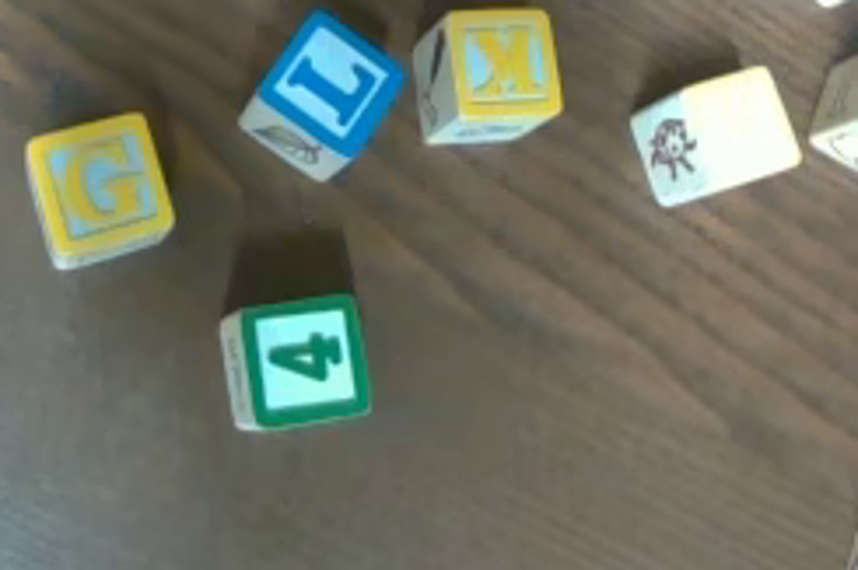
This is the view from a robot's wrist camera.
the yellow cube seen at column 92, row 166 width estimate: 0.030 m.
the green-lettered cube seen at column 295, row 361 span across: 0.035 m.
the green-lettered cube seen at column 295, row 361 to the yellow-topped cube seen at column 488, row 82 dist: 0.091 m.
